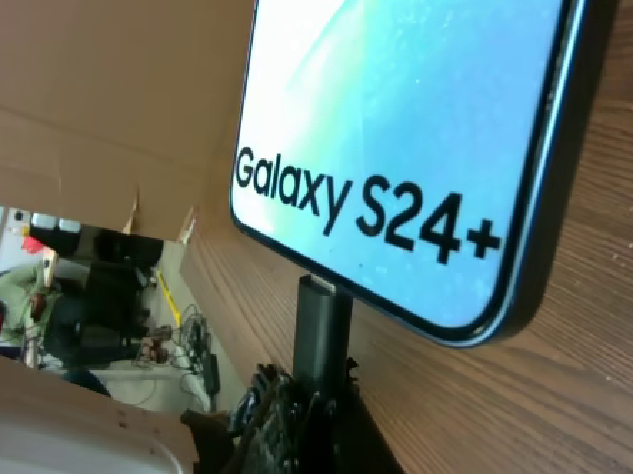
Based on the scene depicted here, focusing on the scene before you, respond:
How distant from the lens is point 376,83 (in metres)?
0.070

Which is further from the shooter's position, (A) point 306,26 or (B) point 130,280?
(B) point 130,280

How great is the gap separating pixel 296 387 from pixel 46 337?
3.761m

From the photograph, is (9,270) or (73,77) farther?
(9,270)

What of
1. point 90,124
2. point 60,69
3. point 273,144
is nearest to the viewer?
point 273,144

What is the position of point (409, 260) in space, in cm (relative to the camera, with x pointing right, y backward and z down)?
(1.3, -6.3, 0.3)

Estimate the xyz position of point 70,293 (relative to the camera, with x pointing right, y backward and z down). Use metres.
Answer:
(-1.831, -3.488, 0.420)

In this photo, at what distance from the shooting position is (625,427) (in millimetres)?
260

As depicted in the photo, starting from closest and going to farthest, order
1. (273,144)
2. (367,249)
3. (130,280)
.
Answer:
(367,249) < (273,144) < (130,280)

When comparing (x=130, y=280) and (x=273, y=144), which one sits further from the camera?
(x=130, y=280)

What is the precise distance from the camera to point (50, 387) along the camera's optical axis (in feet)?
0.970

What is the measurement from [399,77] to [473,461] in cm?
34.0

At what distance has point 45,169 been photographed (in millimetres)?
741

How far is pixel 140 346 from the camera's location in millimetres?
3375

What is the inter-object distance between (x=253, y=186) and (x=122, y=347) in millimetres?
3674

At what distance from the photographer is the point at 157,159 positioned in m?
0.821

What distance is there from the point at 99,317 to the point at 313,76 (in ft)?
12.406

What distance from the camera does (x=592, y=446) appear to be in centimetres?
27.3

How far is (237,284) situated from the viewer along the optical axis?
695mm

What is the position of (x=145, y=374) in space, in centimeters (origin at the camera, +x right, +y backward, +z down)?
(-107.7, -294.5, 86.7)

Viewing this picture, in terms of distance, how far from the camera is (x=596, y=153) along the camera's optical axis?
0.301 meters

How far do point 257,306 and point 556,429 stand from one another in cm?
41.4

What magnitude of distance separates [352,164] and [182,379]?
9.727ft
